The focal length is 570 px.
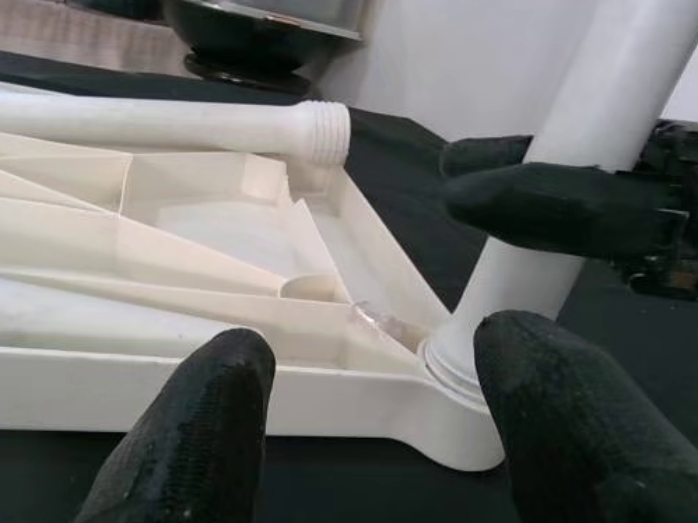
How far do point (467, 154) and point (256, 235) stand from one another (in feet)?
0.599

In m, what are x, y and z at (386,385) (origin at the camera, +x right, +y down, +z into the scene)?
(0.015, 0.049, 0.223)

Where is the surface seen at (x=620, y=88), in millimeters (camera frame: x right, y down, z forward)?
(87, -55, 185)

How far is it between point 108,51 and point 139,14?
0.307 feet

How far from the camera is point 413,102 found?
0.917 meters

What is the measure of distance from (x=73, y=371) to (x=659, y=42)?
0.213 metres

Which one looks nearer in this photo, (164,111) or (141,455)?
(141,455)

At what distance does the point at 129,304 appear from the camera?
0.222 m

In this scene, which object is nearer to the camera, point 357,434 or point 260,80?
point 357,434

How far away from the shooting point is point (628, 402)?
6.8cm

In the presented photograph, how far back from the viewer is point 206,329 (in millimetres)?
218

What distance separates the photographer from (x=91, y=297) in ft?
0.709

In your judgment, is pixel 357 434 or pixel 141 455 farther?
pixel 357 434

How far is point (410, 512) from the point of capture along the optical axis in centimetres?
21.2

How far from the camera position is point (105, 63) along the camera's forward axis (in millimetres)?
1142

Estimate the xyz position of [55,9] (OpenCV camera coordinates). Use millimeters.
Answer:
(-548, -471, 1065)

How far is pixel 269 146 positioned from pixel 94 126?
123mm

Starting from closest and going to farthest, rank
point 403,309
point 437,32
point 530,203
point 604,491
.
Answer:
point 604,491 < point 530,203 < point 403,309 < point 437,32

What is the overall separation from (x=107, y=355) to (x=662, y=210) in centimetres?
18.5

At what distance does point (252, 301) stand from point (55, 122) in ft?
0.743

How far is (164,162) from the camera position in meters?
0.392

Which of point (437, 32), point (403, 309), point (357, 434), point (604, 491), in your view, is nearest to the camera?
point (604, 491)

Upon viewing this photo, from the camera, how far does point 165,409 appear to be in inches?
2.85
